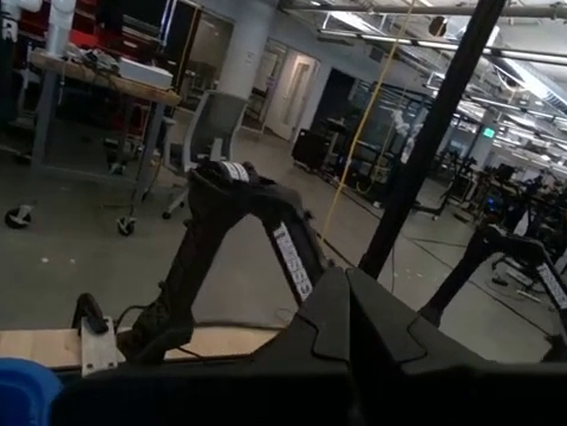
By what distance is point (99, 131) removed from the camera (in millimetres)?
3407

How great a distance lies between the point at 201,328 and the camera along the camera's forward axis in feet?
2.685

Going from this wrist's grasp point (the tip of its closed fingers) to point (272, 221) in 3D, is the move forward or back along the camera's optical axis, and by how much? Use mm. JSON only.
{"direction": "forward", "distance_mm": 334}

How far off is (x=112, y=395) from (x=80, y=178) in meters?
2.882

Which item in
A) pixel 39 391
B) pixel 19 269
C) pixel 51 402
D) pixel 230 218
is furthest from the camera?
pixel 19 269

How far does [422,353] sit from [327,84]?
245.65 inches

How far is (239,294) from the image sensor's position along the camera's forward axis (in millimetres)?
2547

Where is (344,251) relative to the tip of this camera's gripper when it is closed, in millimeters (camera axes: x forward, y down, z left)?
(3687, 364, -594)

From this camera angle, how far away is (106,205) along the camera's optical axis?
9.951 ft

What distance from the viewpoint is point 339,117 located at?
236.81 inches

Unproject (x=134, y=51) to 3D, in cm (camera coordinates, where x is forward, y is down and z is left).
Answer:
(325.2, -133.6, 123.3)

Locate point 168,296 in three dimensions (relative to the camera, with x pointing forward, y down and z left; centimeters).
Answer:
(55.6, 11.9, 16.3)

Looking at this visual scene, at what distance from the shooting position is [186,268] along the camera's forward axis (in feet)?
1.745

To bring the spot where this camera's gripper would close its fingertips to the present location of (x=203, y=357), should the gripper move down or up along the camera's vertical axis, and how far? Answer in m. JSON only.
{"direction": "down", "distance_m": 0.251}

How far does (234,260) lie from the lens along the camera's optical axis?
9.741 feet

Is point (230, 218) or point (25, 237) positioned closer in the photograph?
point (230, 218)

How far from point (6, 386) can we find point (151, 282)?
2001 mm

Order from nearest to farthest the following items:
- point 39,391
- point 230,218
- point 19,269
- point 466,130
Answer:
point 39,391 → point 230,218 → point 19,269 → point 466,130

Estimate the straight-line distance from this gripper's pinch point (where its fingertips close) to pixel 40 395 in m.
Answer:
0.366

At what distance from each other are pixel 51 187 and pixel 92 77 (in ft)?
3.950

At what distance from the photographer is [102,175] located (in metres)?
2.681

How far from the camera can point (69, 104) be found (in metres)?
3.271

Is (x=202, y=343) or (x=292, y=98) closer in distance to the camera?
(x=202, y=343)

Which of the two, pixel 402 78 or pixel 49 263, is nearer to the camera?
pixel 49 263

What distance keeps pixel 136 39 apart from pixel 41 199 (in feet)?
5.203

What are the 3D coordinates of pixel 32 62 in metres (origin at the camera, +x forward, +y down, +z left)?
(2.076, -0.785, 1.305)

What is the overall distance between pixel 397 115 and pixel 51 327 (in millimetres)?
5210
